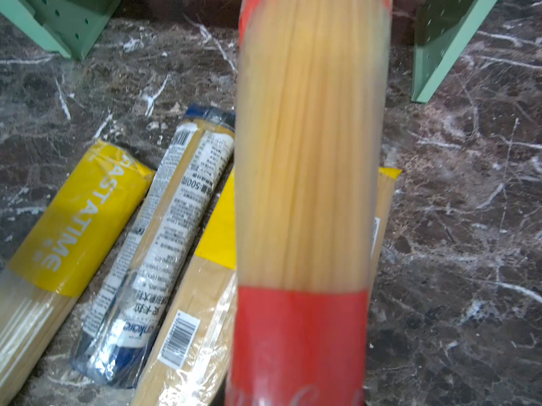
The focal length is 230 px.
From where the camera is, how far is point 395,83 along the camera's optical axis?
0.964ft

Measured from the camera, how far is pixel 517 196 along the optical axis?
225mm

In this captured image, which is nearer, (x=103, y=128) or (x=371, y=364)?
(x=371, y=364)

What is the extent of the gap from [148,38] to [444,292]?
507 millimetres

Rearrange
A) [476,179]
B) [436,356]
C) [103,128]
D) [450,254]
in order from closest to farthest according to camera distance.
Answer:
[436,356], [450,254], [476,179], [103,128]

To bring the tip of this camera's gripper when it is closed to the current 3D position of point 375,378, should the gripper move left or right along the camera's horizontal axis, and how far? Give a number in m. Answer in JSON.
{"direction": "right", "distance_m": 0.086}

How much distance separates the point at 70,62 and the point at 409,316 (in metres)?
0.556

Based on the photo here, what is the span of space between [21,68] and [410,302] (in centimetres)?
61.1

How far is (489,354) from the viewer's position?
0.183 m

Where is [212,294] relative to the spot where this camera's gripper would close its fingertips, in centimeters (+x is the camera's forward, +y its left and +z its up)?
(11.0, 5.6, -2.3)

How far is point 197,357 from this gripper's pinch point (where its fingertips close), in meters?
0.133

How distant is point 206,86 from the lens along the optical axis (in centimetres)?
32.8

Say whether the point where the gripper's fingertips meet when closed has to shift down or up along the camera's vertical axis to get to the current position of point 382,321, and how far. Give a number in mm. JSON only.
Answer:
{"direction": "down", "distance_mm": 50}

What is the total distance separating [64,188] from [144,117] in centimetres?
12.3

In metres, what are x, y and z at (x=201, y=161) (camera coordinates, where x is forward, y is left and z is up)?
(0.250, 0.074, 0.041)

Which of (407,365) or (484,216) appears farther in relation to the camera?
(484,216)

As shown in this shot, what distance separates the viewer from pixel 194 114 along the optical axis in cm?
27.7

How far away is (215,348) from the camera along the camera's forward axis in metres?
0.190

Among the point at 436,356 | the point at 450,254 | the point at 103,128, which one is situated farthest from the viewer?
the point at 103,128

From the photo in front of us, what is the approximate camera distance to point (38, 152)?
12.65 inches

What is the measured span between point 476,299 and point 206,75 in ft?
1.322

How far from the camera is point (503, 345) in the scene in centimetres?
18.3

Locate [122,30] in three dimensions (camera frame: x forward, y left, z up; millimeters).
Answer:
(389, 236, 258)

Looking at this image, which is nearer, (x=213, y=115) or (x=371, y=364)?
(x=371, y=364)

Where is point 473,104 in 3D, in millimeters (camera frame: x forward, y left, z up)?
(269, -250, 113)

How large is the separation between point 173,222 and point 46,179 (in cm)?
20.6

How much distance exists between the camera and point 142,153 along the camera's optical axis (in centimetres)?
30.1
